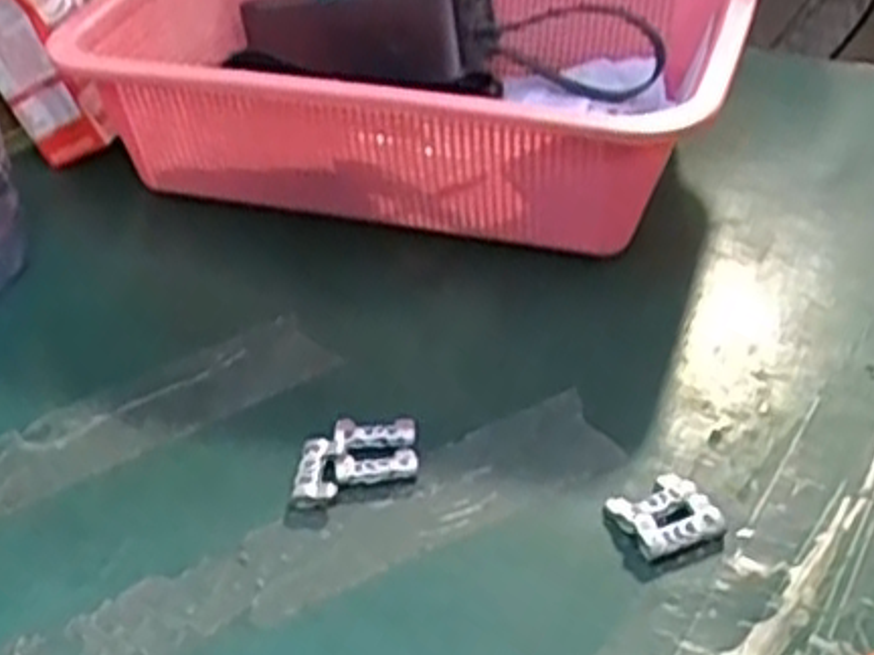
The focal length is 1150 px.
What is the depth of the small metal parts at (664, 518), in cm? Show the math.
Edges: (622, 536), (710, 497)
Physical size ≈ 3.3 cm
Apparent size = √((710 − 622)² + (536 − 497)²) = 96 px
Distance from the camera = focal length × physical size ÷ apparent size = 1150 × 3.3 ÷ 96 = 39.5 cm
